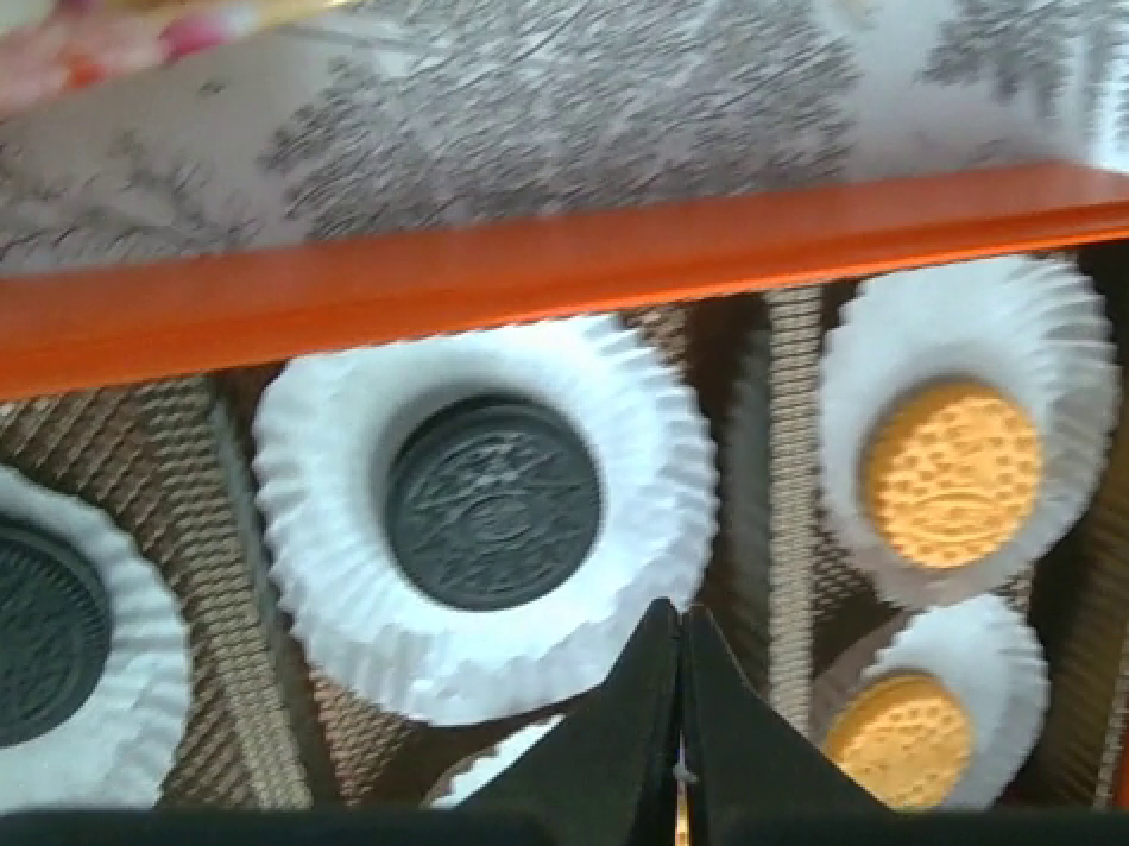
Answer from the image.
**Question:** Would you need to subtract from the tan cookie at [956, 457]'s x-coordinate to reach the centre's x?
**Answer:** Yes.

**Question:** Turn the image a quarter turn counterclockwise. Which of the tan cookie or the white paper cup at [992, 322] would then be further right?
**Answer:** The tan cookie.

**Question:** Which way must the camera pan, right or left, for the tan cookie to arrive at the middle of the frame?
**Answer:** Right.

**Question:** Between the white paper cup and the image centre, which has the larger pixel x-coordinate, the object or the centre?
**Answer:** The object.

